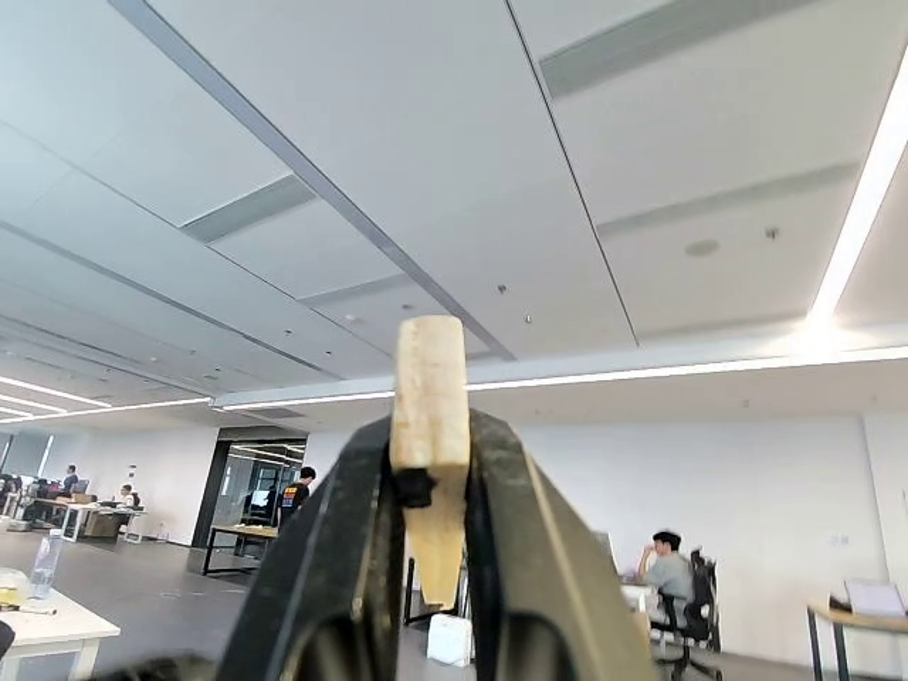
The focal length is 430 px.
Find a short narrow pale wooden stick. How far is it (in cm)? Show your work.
Location: (430, 422)
Edge pixels: (392, 461), (468, 461)
Apparent size = 468 - 392 = 76 px
True size ≈ 1.3 cm
Distance = focal length × true size / apparent size = 430 × 1.3 / 76 = 7.4 cm
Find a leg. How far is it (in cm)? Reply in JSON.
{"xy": [90, 649], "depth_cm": 103.8}
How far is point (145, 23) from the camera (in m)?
1.341
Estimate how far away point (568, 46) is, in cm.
136.5
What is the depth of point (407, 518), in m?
0.081
